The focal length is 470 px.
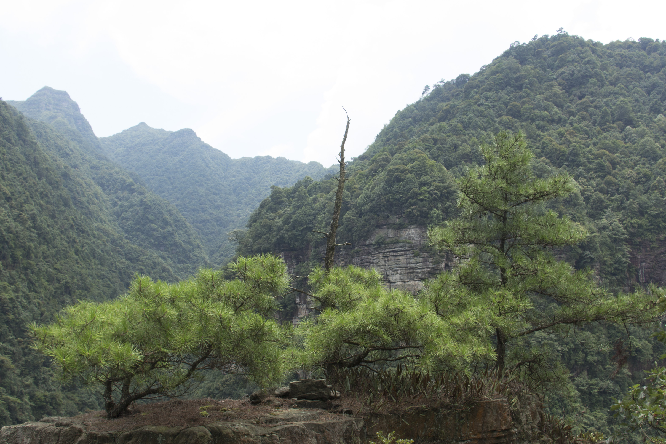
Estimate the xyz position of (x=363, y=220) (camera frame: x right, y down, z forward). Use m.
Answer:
(2.65, -0.04, 41.23)

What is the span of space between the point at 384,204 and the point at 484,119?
1899cm

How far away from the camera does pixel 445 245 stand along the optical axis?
8562mm

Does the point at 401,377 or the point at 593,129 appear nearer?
the point at 401,377

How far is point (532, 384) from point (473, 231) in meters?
2.90

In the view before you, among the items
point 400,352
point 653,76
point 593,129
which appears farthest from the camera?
point 653,76

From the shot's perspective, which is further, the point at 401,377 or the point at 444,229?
the point at 444,229

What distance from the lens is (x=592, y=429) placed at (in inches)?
387

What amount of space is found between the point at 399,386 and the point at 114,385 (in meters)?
3.66

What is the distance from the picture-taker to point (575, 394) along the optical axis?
806 cm

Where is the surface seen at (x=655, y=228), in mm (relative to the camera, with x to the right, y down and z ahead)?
(25523, 587, 37170)

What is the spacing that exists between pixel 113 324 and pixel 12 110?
78.4 meters

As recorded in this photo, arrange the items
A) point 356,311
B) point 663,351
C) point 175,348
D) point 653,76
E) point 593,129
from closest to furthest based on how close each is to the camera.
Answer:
point 175,348 → point 356,311 → point 663,351 → point 593,129 → point 653,76

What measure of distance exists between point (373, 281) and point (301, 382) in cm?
191

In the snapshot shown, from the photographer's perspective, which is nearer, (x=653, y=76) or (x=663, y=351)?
(x=663, y=351)

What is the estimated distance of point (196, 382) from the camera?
5.56m

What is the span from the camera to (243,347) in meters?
5.03

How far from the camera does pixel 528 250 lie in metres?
8.65

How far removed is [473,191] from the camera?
844cm

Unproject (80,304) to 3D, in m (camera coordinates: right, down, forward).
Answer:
(-2.70, 0.89, 4.90)

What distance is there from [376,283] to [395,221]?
33.5 m

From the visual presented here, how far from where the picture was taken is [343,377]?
6.69m

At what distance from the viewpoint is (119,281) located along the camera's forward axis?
54948mm
